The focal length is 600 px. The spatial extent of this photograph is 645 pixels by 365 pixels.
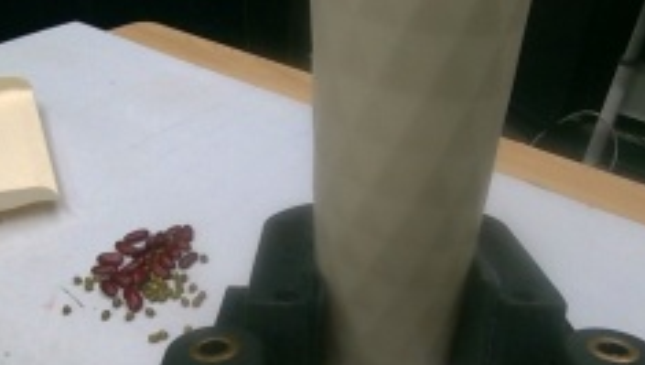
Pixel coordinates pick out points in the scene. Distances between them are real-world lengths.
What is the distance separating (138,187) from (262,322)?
375mm

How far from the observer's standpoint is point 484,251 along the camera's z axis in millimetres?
88

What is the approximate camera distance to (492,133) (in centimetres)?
7.2

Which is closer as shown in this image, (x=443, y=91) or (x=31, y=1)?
(x=443, y=91)

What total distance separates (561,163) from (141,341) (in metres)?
0.387

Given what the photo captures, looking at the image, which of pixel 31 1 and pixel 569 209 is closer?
pixel 569 209

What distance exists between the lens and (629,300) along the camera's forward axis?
35.2 centimetres

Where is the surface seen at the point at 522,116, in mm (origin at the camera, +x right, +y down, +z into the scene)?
(637, -206, 1909)

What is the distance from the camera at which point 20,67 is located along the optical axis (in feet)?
1.956

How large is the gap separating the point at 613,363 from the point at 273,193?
0.373 metres

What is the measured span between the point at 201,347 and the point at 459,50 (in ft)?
0.147

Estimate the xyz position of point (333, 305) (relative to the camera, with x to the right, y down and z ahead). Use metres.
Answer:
(0.002, 0.018, 0.086)

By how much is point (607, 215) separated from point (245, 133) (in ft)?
0.948

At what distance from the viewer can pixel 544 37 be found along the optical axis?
1.766 metres

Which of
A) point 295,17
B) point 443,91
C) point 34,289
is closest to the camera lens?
point 443,91

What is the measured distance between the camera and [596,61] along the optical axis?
5.442 ft

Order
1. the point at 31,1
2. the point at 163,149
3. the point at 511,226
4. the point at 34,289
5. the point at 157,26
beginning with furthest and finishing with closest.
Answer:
the point at 31,1 → the point at 157,26 → the point at 163,149 → the point at 511,226 → the point at 34,289

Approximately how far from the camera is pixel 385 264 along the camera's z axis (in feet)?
0.256

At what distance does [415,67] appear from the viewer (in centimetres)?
6.4

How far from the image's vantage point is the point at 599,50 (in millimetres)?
1638

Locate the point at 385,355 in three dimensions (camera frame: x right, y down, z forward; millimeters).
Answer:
(9, 26, 87)

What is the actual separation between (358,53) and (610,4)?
174.5cm
